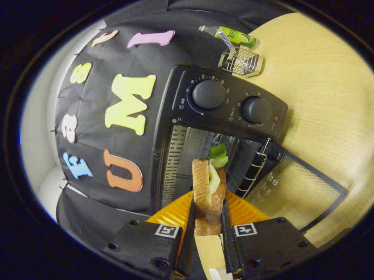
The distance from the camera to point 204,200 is 10.3 centimeters.
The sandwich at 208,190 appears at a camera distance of 10.6 centimeters.
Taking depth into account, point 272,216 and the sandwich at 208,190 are 15.8 centimeters apart.
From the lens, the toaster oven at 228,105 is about 12.5 centimeters away.
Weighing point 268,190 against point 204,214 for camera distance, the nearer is point 204,214.
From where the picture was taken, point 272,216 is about 14.0 centimeters away.
